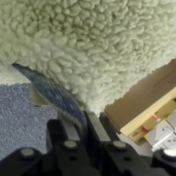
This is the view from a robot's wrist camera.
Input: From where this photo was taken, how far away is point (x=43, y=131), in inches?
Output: 94.0 in.
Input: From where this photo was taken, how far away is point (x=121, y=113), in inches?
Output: 85.1 in.
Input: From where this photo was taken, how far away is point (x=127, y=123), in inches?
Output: 83.5 in.
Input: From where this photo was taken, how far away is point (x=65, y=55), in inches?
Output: 5.7 in.
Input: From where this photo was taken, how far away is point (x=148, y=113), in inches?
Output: 84.3 in.
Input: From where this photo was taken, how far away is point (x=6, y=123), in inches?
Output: 82.1 in.
